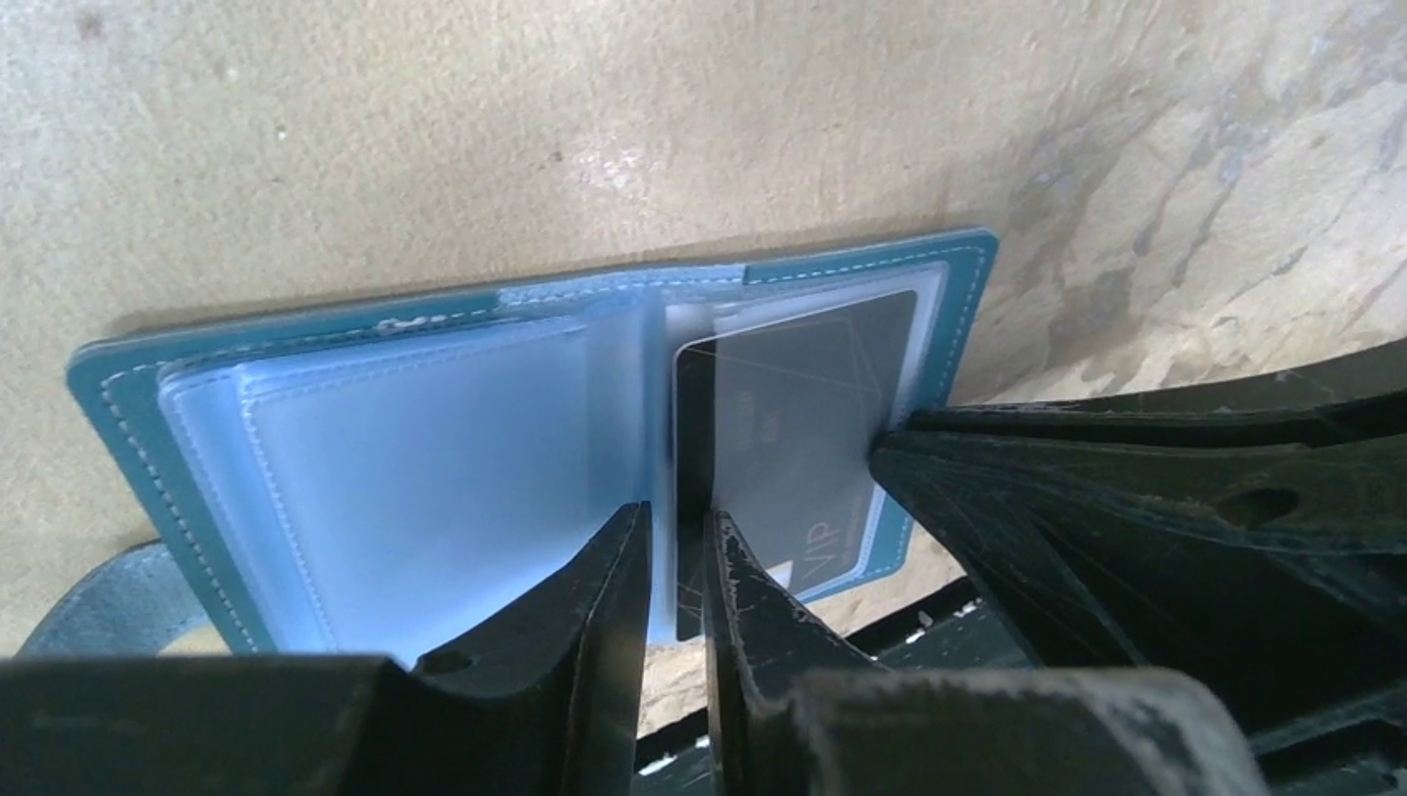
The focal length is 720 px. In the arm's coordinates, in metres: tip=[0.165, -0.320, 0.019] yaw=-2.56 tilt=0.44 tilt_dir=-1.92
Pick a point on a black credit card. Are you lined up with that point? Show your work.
Black credit card: at (783, 385)
Where the gripper would land: (668, 506)
Offset right in the image ≈ 0.025 m
Offset up in the image ≈ 0.024 m
Image right, in the arm's axes = (cos(yaw), sin(yaw)) = (cos(-2.56), sin(-2.56)) = (-0.836, -0.549)
Image up, in the arm's axes = (-sin(yaw), cos(yaw)) = (0.549, -0.836)
Move = offset right × image right + offset up × image up = 0.025 × (-0.836, -0.549) + 0.024 × (0.549, -0.836) = (-0.008, -0.034) m
Target = tip + move = (0.165, -0.320) + (-0.008, -0.034) = (0.157, -0.354) m
Distance to move = √((-0.008)² + (-0.034)²) = 0.035 m
Lined up (within 0.02 m)? 0.035 ≥ 0.02, so no
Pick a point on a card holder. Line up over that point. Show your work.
Card holder: at (384, 451)
Where the gripper would land: (668, 506)
Offset right in the image ≈ -0.050 m
Offset up in the image ≈ 0.027 m
Image right, in the arm's axes = (cos(yaw), sin(yaw)) = (cos(-2.56), sin(-2.56)) = (-0.836, -0.549)
Image up, in the arm's axes = (-sin(yaw), cos(yaw)) = (0.549, -0.836)
Move = offset right × image right + offset up × image up = -0.050 × (-0.836, -0.549) + 0.027 × (0.549, -0.836) = (0.057, 0.005) m
Target = tip + move = (0.165, -0.320) + (0.057, 0.005) = (0.222, -0.315) m
Distance to move = √(0.057² + 0.005²) = 0.057 m
Already lined up (within 0.02 m)? 0.057 ≥ 0.02, so no
